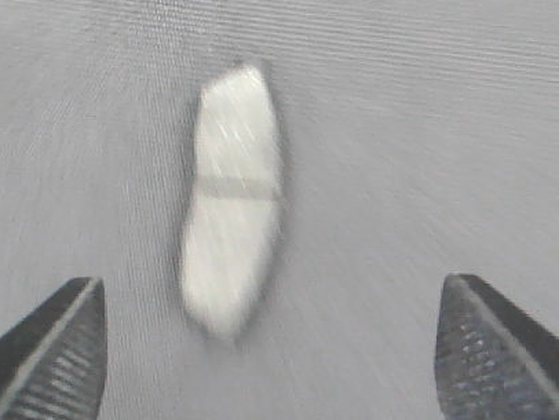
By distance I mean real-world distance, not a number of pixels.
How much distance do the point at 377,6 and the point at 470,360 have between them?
22.2cm

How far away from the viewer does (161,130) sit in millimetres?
296

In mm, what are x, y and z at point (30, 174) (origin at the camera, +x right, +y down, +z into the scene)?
(-109, -16, 297)

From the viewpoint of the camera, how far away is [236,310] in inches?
11.28

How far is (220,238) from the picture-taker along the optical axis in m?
0.289

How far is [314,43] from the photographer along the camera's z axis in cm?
29.7

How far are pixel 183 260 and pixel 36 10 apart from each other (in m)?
0.134

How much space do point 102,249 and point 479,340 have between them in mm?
217

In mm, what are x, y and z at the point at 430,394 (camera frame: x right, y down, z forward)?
(60, 73, 280)

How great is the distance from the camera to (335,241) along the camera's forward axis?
28.7 centimetres

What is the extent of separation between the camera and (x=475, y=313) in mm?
103

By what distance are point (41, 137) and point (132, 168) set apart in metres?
0.044

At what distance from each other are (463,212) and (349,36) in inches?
3.57

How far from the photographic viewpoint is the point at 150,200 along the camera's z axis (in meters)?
0.293

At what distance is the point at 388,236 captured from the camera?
0.940 feet

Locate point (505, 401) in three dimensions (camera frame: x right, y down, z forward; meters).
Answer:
(0.030, 0.025, 0.094)

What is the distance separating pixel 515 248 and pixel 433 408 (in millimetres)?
72

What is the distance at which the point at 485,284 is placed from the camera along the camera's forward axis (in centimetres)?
11.5
